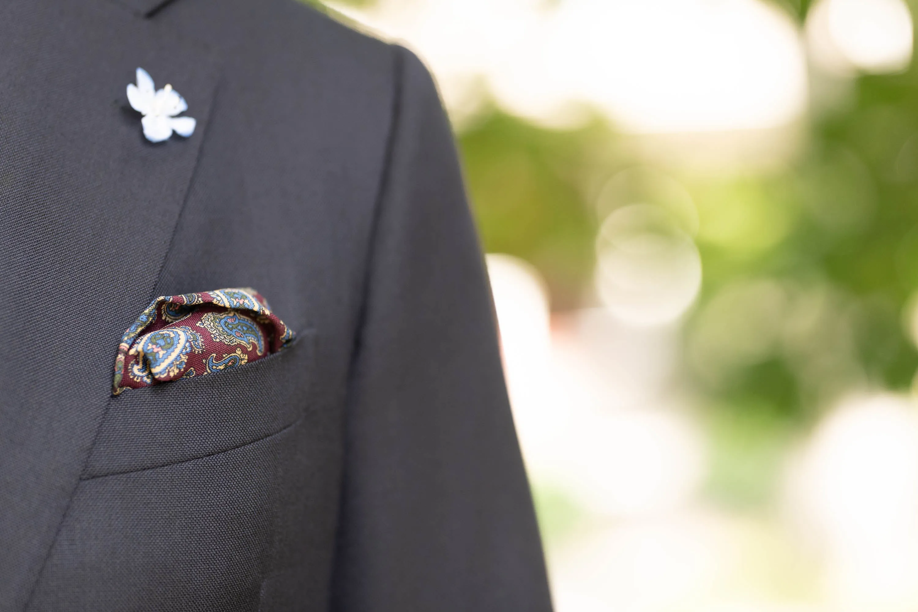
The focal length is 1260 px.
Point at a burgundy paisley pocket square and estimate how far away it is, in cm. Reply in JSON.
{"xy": [196, 337], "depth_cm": 55.4}
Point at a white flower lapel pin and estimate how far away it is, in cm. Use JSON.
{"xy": [159, 109], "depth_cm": 59.1}
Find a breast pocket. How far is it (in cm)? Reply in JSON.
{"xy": [204, 413], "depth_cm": 55.8}
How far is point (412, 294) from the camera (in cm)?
65.3
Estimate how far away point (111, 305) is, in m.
0.553
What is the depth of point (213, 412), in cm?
56.0
